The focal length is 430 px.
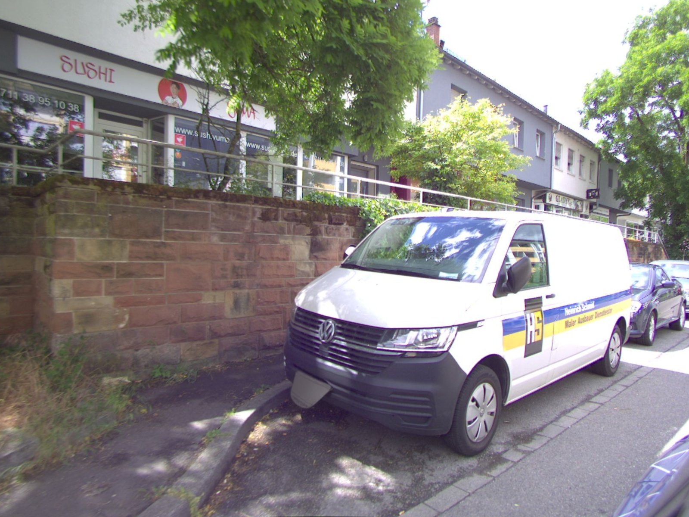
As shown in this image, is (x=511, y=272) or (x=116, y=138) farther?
(x=116, y=138)

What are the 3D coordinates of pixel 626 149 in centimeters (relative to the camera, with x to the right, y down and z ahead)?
(1538, -572, 2417)

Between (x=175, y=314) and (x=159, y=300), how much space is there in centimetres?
22

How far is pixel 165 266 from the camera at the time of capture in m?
4.27

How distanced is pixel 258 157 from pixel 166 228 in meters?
1.67

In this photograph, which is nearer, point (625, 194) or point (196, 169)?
point (196, 169)

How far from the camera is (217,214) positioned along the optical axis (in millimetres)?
4635

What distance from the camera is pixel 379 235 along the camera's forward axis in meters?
4.87

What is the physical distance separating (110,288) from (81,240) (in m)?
0.49

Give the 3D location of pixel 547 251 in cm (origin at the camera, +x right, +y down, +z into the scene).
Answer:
(195, -6, 422)

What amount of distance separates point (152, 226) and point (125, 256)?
381 millimetres

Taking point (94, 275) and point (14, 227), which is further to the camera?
point (14, 227)

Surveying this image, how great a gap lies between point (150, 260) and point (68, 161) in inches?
51.6

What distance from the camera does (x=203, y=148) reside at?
5410 mm

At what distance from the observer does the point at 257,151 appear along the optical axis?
536cm

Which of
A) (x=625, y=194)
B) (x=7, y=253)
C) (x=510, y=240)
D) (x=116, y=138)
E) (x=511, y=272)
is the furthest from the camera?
(x=625, y=194)

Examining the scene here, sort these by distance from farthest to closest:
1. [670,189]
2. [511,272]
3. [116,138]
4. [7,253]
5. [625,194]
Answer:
[625,194]
[670,189]
[7,253]
[116,138]
[511,272]

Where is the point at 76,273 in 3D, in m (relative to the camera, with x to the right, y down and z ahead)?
(-2.41, 0.13, 3.72)

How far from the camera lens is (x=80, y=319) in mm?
3737

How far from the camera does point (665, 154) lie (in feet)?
78.9

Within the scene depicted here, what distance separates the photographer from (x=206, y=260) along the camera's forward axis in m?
4.58

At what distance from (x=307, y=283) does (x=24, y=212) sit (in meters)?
3.20

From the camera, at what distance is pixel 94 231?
12.5 ft
